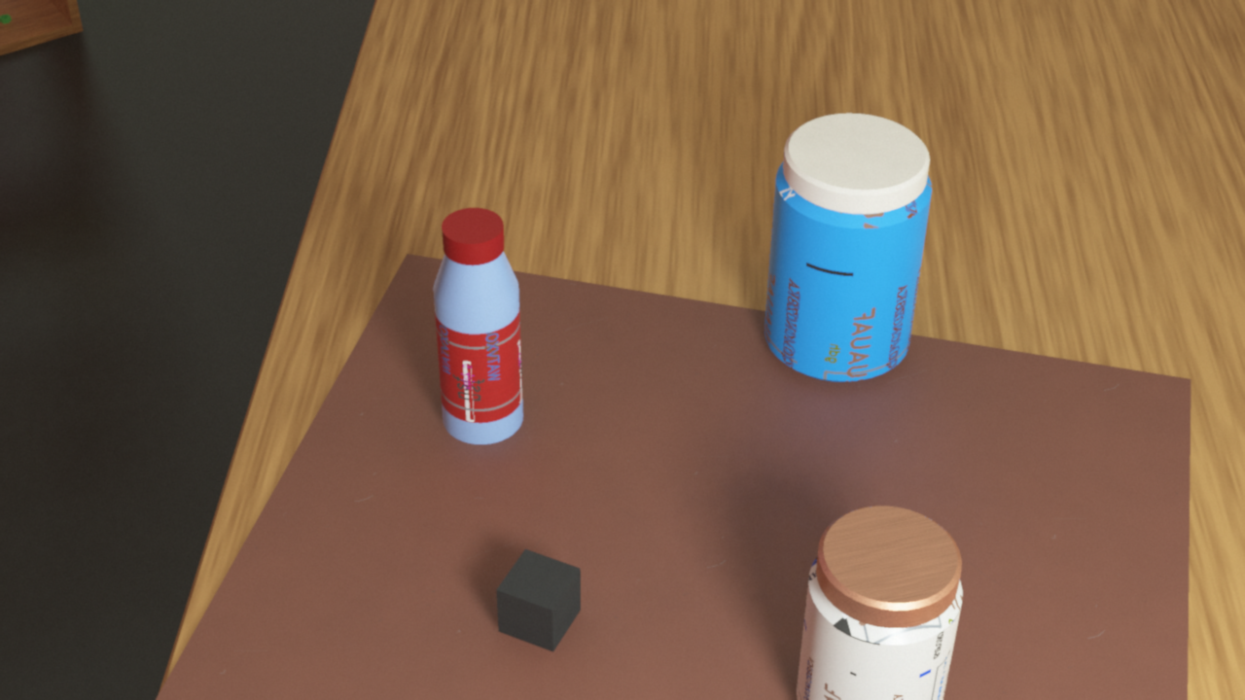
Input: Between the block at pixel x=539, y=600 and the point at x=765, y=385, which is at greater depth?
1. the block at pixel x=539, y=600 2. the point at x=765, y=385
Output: 2
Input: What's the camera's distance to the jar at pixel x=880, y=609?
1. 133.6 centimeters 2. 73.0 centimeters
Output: 2
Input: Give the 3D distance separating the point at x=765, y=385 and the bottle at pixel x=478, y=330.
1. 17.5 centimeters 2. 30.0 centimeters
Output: 1
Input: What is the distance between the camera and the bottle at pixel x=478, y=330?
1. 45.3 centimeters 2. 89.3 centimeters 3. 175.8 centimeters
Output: 2
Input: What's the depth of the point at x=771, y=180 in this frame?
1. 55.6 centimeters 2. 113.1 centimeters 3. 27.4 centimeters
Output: 2
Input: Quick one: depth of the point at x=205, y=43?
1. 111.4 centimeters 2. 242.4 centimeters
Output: 2
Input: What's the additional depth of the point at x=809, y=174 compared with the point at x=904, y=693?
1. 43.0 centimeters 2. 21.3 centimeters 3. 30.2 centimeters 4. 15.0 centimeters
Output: 4
